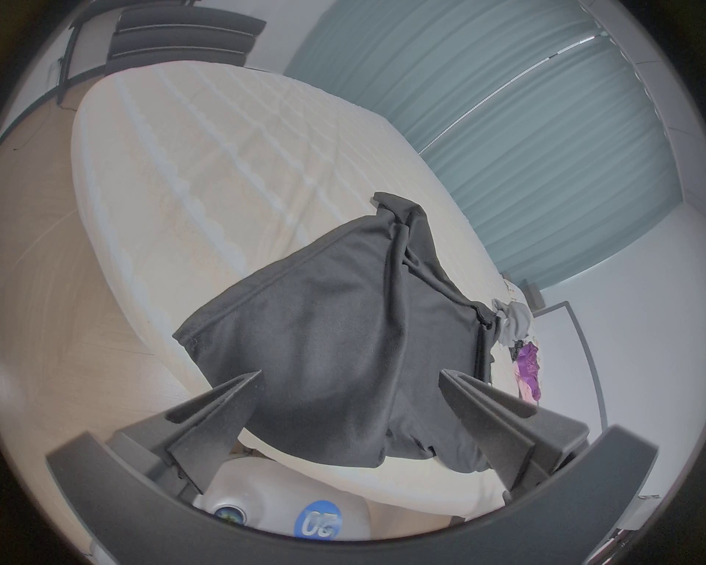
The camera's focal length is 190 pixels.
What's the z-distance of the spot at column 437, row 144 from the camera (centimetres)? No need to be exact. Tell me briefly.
The depth of the spot at column 437, row 144 is 119 cm.
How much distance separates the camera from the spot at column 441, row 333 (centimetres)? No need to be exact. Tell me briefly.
The z-distance from the camera to the spot at column 441, row 333 is 28 cm.
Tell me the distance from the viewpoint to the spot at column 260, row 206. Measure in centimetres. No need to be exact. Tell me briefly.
The z-distance from the camera to the spot at column 260, row 206 is 17 cm.
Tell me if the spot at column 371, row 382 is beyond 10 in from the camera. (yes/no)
no
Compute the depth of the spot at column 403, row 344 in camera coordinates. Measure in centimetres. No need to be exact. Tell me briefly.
The z-distance from the camera to the spot at column 403, row 344 is 18 cm.
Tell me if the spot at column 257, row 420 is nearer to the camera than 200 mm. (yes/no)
yes
